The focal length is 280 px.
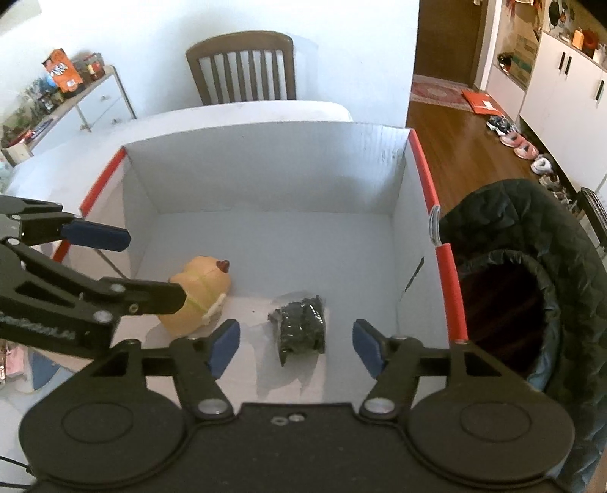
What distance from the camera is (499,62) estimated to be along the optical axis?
4.602 ft

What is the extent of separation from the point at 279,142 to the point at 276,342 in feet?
0.506

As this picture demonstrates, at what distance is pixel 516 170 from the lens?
128.1 centimetres

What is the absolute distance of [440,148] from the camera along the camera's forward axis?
4.524 feet

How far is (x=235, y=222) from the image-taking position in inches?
10.90

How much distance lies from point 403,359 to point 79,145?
71.4cm

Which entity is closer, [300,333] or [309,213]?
[300,333]

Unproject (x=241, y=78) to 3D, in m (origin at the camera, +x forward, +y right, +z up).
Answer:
(0.933, -0.217, 0.710)

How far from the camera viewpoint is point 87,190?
36.2 cm

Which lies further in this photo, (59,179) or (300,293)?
(59,179)

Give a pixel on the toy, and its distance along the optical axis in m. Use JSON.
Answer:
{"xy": [201, 292], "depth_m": 0.199}

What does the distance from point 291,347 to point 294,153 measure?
148mm

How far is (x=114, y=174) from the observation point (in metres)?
0.212

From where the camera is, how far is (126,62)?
2.774ft

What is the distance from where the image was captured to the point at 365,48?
0.760 meters

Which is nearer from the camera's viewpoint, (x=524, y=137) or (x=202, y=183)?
(x=202, y=183)

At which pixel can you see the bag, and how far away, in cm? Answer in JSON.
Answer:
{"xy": [302, 328], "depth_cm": 19.6}

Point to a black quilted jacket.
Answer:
(531, 266)

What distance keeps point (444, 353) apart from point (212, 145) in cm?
22.2

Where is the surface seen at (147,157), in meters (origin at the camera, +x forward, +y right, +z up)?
(0.232, -0.144, 0.097)
